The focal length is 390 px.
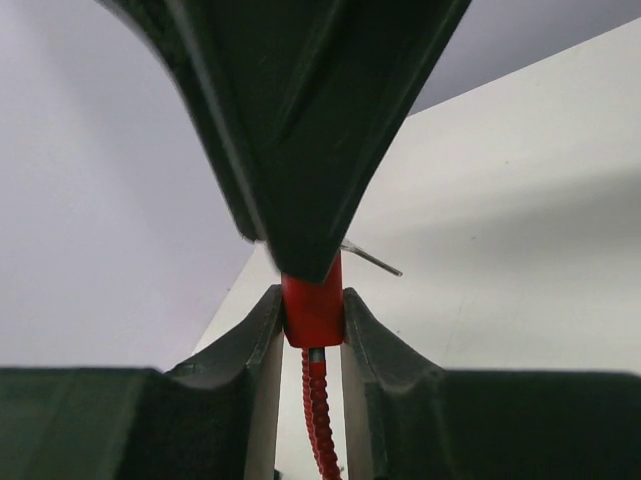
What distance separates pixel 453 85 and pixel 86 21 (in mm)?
558

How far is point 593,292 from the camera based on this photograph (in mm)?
252

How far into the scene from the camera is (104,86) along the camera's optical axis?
1.906ft

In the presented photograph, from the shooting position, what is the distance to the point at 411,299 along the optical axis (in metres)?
0.363

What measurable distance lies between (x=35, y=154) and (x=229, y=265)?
0.321 meters

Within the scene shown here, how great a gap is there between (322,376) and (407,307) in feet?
0.834

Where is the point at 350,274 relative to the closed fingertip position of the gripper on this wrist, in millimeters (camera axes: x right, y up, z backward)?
(36, -16, -307)

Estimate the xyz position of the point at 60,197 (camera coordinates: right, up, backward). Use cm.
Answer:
(-36.5, 6.6, -53.6)

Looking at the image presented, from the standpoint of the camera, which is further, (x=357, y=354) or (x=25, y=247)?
(x=25, y=247)

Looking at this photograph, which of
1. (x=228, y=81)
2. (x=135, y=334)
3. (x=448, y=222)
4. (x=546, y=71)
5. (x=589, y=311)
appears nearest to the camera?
(x=228, y=81)

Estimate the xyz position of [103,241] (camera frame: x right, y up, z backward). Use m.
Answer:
(-0.320, 0.005, -0.565)

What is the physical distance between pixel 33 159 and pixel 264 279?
0.357m

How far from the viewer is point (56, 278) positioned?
0.527 meters

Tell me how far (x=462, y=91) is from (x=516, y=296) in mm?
410

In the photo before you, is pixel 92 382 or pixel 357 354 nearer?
pixel 92 382

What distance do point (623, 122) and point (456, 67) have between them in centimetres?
30.0

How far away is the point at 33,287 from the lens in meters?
0.510

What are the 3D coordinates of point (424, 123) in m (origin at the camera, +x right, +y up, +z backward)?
(0.146, 0.175, -0.558)

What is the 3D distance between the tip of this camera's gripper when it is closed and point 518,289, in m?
0.208

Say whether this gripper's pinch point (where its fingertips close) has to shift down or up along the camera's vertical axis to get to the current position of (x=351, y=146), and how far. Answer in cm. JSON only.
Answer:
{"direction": "up", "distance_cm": 4.1}

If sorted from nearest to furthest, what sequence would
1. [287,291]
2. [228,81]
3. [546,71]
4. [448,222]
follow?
1. [228,81]
2. [287,291]
3. [448,222]
4. [546,71]

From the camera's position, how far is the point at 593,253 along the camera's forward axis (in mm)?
267

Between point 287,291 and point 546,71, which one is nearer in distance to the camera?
point 287,291

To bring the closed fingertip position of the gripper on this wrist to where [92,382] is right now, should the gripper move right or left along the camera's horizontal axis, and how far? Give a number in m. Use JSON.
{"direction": "left", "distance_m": 0.016}

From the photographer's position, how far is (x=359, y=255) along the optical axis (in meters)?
0.467

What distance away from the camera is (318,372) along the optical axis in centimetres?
11.9

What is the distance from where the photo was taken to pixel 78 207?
549mm
